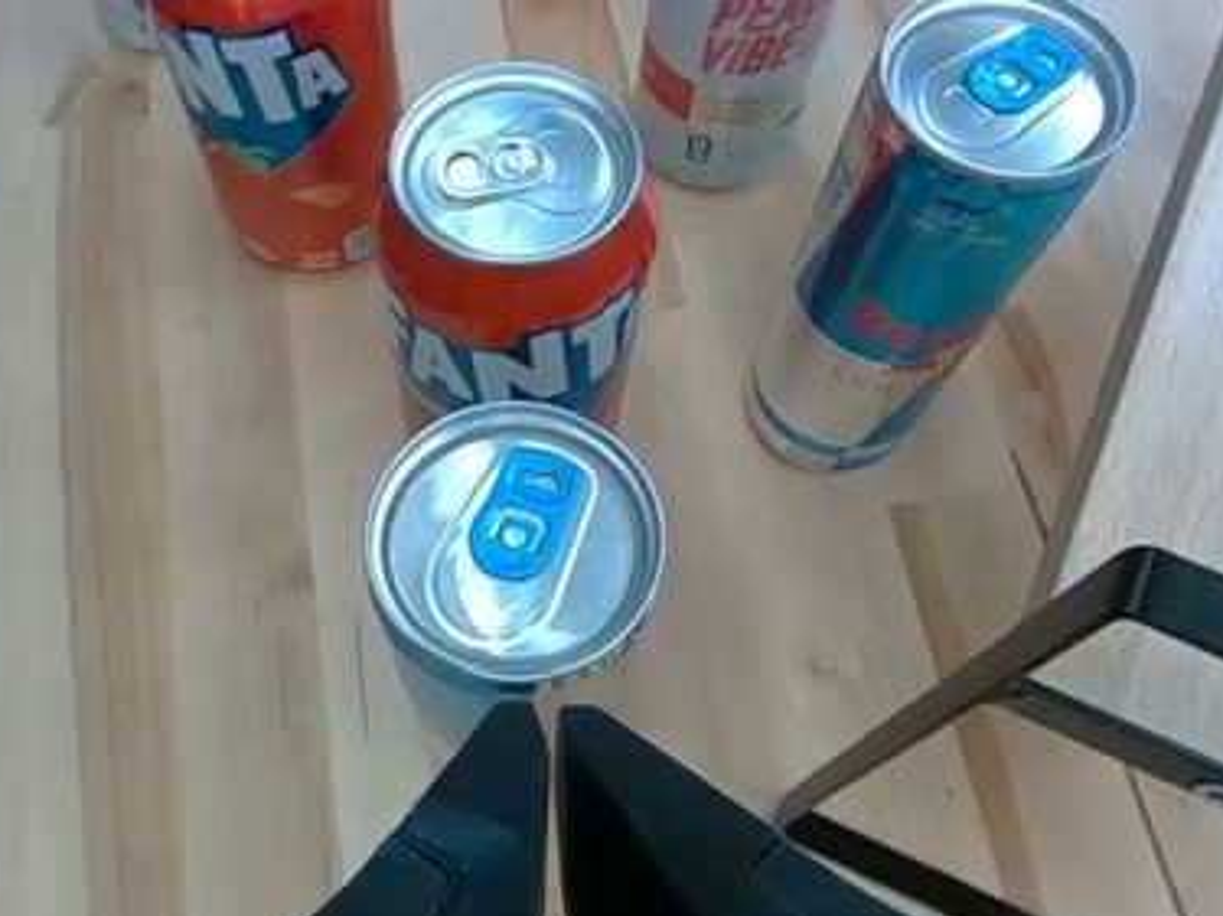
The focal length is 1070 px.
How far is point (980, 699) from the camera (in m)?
0.179
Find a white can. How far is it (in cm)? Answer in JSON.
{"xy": [728, 50], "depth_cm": 31.5}
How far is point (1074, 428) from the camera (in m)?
0.333
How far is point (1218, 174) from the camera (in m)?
0.190
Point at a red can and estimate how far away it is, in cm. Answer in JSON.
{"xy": [520, 206], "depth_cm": 22.1}
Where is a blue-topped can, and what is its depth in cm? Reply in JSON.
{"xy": [989, 118], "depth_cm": 21.3}
